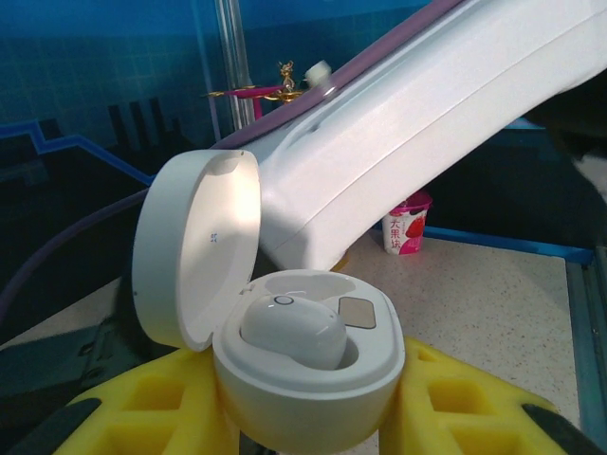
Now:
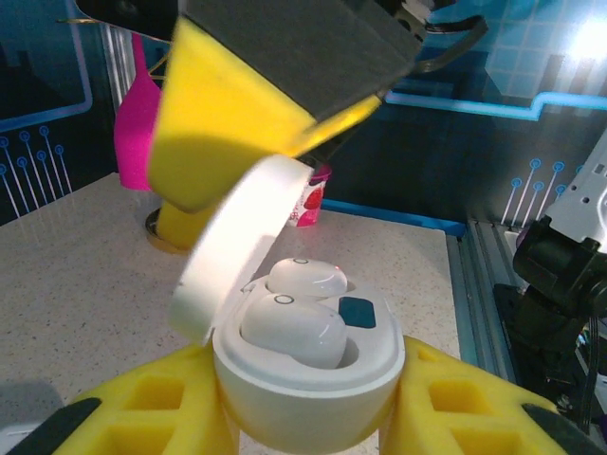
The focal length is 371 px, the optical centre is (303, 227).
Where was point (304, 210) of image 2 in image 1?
[407, 239]
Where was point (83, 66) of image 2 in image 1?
[217, 124]
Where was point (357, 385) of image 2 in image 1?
moved
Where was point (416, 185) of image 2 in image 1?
[529, 209]
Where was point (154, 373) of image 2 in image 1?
on the gripper
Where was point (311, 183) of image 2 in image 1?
[412, 212]
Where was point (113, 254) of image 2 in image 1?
hidden
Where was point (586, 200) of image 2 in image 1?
out of view
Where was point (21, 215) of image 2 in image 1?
hidden
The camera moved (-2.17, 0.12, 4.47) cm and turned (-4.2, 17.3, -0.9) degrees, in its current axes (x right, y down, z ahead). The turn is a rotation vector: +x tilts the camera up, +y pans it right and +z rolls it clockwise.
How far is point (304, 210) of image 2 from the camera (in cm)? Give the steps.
Match in image 1: (407, 239)
Lens distortion: small
Corrected for the turn = (407, 239) rotated by (4.2, -17.3, 0.9) degrees = (292, 212)
Disparity in x = 292 - 304 = -12 px
Pixels from centre = 292 - 303 = -11 px
Depth = (focal length × move right - pixels from centre × move ahead) / disparity = (371 × (-2.17) - (-11) × 4.47) / (-12) = (-805.07 - (-49.17)) / (-12) = -755.9 / (-12) = 63.0 cm
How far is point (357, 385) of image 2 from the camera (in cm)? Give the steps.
Match in image 1: it moved, so can't triangulate
Depth by eye ≈ 6.2 cm
